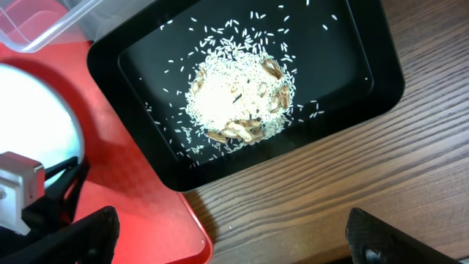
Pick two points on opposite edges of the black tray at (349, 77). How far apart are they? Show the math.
Actual span ≈ 27.0 cm
Edge pixels: (119, 116), (384, 14)
Span in pixels = √((384 − 119)² + (116 − 14)²) = 284 px
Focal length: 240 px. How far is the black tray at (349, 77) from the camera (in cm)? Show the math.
Depth = focal length × actual span / span in pixels = 240 × 27.0 / 284 = 22.8 cm
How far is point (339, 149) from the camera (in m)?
0.282
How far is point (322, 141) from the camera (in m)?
0.281
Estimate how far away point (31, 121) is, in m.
0.316
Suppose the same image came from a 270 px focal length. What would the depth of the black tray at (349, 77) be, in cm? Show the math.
Depth = focal length × actual span / span in pixels = 270 × 27.0 / 284 = 25.7 cm
